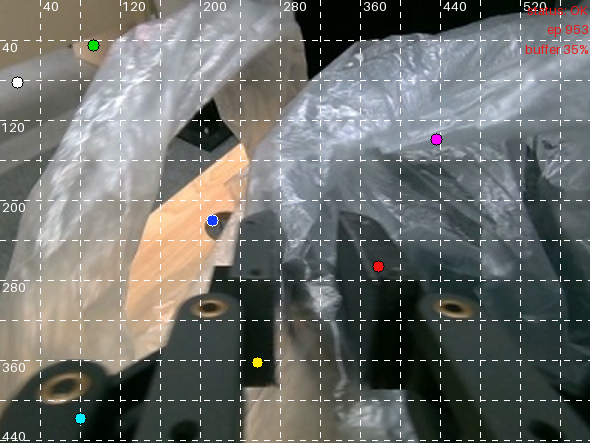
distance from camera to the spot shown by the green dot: 198.5 cm
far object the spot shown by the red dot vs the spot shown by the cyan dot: The spot shown by the red dot
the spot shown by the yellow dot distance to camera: 7.7 cm
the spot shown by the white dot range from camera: 186.9 cm
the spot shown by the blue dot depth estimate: 47.8 cm
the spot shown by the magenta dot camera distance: 14.3 cm
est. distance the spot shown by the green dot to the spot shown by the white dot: 40.9 cm
